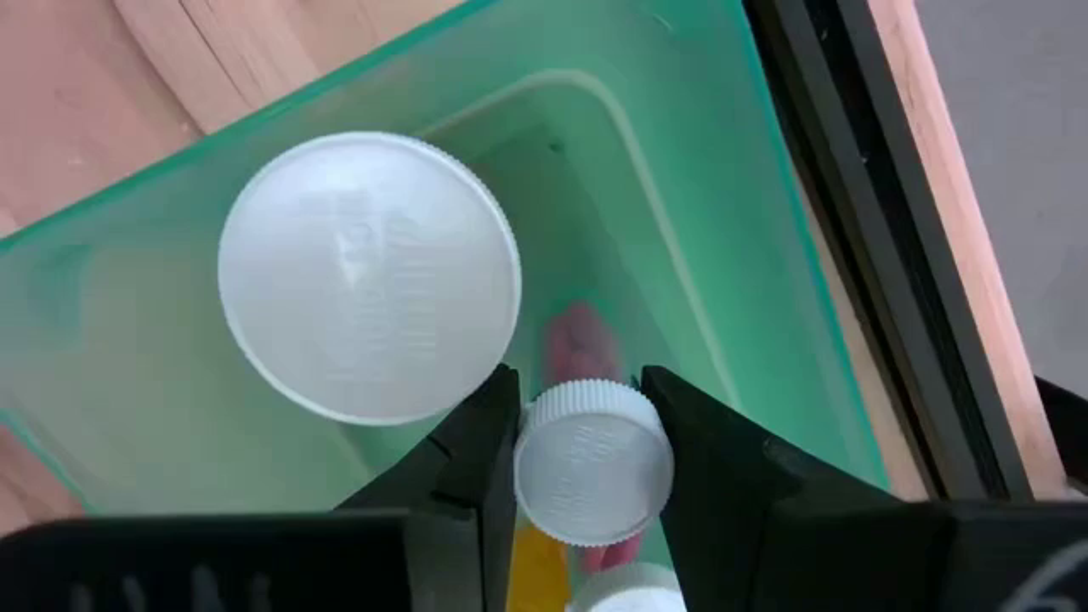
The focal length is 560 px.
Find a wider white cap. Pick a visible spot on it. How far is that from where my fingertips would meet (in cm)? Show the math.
Where the fingertips would meet: at (596, 395), depth: about 10.9 cm
Wider white cap: at (369, 277), depth: about 8.1 cm
Ahead = object depth - fingertip depth = 8.1 - 10.9 = -2.8 cm
Right of the fingertips: about -3.6 cm
Down from the fingertips: about -2.2 cm
Straight-line distance = sqrt(ahead^2 + right^2 + down^2) = sqrt((-2.8)^2 + (-3.6)^2 + (-2.2)^2) = 5.1 cm
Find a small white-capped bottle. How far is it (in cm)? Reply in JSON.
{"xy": [592, 459], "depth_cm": 8.6}
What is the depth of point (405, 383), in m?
0.086
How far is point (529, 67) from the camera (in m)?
0.137
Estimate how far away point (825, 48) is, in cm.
12.5
